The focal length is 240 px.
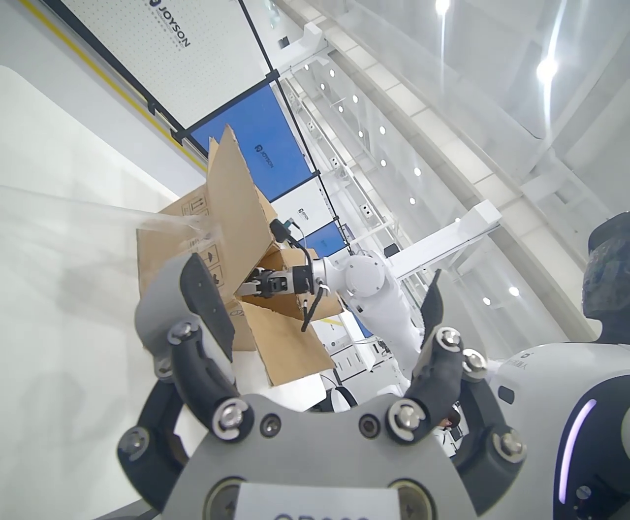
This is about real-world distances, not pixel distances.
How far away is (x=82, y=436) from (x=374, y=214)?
7396mm

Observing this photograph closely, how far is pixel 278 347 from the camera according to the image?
344 mm

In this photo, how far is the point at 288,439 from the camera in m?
0.056

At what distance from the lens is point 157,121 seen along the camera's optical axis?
2126mm

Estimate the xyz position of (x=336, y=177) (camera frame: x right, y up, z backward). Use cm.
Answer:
(53.4, 254.3, -713.6)

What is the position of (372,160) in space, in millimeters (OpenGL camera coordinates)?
(1683, 3165, -7372)

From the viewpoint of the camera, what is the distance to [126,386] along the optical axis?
0.941ft

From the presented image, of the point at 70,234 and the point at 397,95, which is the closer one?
the point at 70,234

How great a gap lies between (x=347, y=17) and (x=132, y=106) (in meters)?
6.793

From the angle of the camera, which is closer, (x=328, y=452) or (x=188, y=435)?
(x=328, y=452)

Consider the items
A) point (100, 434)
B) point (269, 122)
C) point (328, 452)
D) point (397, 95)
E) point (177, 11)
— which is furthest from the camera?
point (397, 95)

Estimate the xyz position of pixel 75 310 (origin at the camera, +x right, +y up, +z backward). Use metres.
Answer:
(-0.304, -0.062, -0.274)

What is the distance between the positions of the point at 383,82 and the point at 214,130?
519.6 cm

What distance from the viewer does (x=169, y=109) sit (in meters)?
2.126

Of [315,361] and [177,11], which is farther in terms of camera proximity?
[177,11]

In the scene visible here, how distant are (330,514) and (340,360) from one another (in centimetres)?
333.8

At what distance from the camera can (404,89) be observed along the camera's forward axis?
5514mm

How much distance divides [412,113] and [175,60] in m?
5.135

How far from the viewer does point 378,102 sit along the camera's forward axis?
6172mm

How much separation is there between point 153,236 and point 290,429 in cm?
46.3

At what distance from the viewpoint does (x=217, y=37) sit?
1.788 metres

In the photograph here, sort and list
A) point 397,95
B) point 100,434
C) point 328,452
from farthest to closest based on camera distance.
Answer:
1. point 397,95
2. point 100,434
3. point 328,452

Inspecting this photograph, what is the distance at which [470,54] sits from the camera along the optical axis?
3942 millimetres
